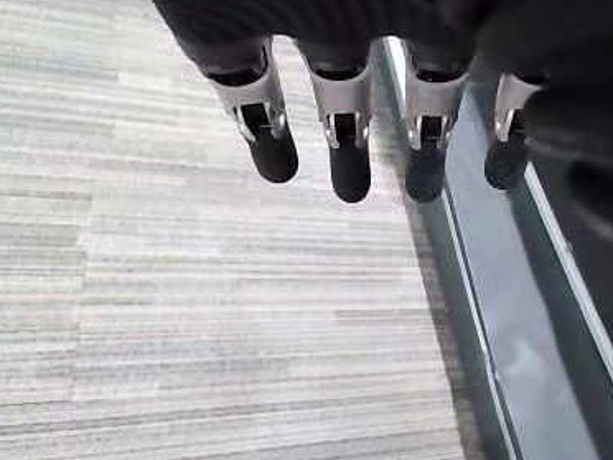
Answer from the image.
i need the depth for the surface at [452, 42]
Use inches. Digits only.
4
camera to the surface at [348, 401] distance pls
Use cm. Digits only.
64
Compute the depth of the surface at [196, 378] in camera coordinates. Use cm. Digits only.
64
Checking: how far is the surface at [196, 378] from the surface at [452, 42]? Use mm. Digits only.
601
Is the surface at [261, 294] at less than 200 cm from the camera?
yes
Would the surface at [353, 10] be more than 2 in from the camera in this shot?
yes
